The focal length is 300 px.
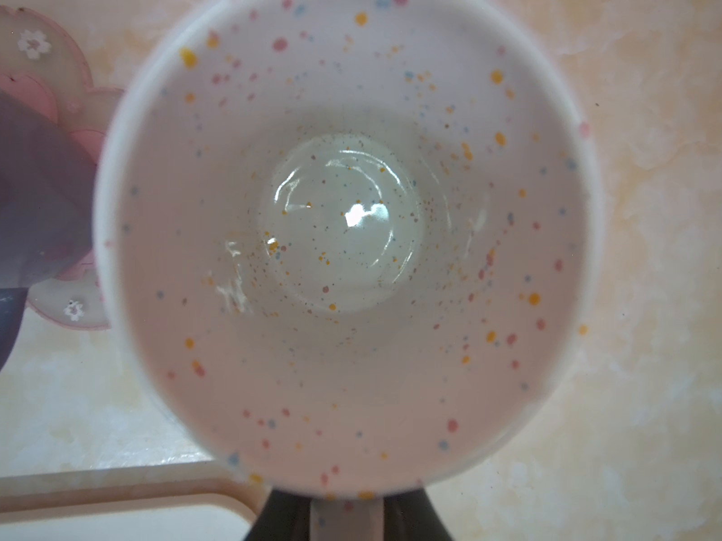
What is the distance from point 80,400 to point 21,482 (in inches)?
1.99

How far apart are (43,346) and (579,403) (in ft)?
1.027

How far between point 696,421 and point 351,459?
0.905 feet

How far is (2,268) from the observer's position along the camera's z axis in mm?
104

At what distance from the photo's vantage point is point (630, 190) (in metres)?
0.198

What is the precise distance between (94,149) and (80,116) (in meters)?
0.017

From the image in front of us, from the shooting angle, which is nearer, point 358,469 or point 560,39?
point 358,469

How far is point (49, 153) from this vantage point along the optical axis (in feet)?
0.367

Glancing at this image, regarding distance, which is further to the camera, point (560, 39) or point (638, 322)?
point (638, 322)

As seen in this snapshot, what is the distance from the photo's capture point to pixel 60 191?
0.116m

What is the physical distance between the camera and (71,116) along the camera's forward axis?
0.145 metres

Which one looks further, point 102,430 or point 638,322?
point 638,322

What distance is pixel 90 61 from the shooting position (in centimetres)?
14.5

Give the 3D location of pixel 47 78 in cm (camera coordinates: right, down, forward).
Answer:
(-16.1, -9.2, 14.2)

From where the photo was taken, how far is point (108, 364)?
15.7 centimetres

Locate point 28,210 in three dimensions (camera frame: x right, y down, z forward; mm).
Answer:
(-122, -20, 103)

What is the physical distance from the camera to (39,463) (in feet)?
0.508
